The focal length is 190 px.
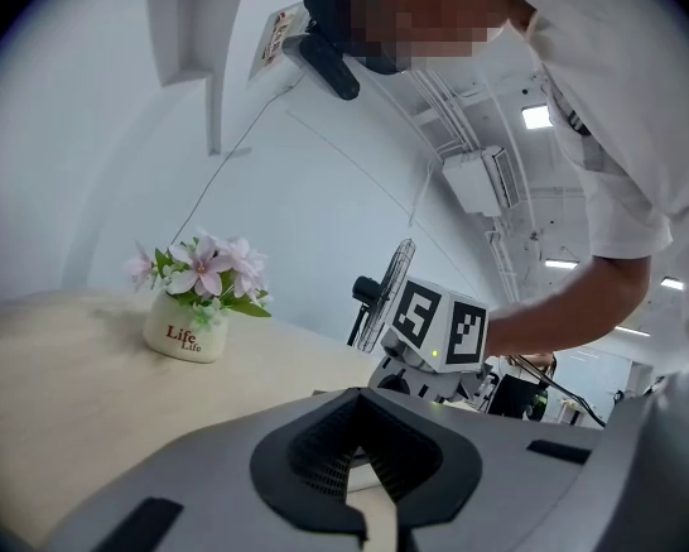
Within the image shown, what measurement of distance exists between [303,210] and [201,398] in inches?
55.17

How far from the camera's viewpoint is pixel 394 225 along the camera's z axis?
1.872 meters

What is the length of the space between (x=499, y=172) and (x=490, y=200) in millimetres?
417

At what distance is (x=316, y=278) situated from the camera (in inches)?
60.21

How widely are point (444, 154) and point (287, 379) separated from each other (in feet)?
9.258

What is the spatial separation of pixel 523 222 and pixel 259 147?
3.916m

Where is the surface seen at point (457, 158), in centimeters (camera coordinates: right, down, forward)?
(134.3, -145.7, 190.8)

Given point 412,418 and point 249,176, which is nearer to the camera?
point 412,418

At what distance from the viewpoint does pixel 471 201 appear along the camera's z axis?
2235mm

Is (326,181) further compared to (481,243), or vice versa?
(481,243)

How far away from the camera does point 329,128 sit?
1.432 metres

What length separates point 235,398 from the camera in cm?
21.1

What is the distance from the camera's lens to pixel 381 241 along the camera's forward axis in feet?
5.950

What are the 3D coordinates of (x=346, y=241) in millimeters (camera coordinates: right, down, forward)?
(15, -294, 1624)

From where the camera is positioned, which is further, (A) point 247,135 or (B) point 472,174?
(B) point 472,174

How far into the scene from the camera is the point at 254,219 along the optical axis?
125.3 centimetres

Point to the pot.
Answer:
(186, 329)

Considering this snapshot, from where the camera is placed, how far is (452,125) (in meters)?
1.716
